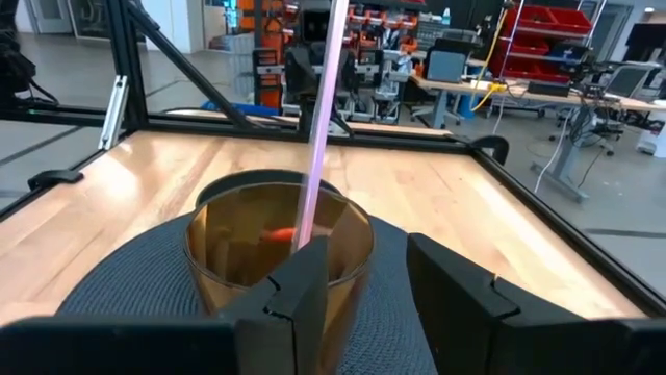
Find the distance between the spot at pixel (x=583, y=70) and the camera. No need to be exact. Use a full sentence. The estimated depth of the spot at pixel (x=583, y=70) from the camera is 287 cm.
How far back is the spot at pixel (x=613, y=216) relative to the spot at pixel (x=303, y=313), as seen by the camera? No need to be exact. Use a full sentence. The spot at pixel (x=613, y=216) is farther from the camera than the spot at pixel (x=303, y=313) by 244 cm.
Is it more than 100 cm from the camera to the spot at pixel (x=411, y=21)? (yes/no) Yes
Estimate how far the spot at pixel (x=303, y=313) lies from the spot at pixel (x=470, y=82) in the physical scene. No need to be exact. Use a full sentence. Between the spot at pixel (x=470, y=82) and the spot at pixel (x=303, y=313), the distance is 260 cm.
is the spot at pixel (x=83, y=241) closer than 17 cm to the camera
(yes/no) No
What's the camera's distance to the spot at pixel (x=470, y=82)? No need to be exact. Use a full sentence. The z-distance from the camera to the spot at pixel (x=470, y=82) is 235 cm.
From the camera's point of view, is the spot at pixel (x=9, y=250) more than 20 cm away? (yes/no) Yes
